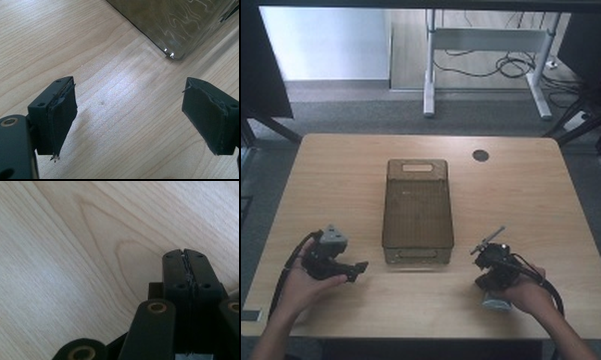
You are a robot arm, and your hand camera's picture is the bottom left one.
What is the distance between the spot at 160,233 and the spot at 22,189, measured point to point?
Options: 7.5 centimetres | 14.0 centimetres
7.5 centimetres
What is the distance between the spot at 96,353 and the spot at 134,268, measured point to point?
Options: 3.7 centimetres | 6.3 centimetres
6.3 centimetres
What is the distance between the spot at 225,348 and the spot at 116,336, measured point to point?
Options: 6.6 centimetres | 26.8 centimetres | 13.3 centimetres
6.6 centimetres
Please tell me the depth of the spot at 96,353 as seen from the camera.
Options: 12.1 centimetres | 17.5 centimetres | 8.4 centimetres | 5.9 centimetres
5.9 centimetres
camera to the spot at 116,336 distance pls
Options: 3.8 centimetres | 12.1 centimetres | 5.6 centimetres | 8.2 centimetres
12.1 centimetres
Please tell me the depth of the spot at 225,348 as seen from the camera.
Options: 12.5 centimetres | 6.4 centimetres
6.4 centimetres
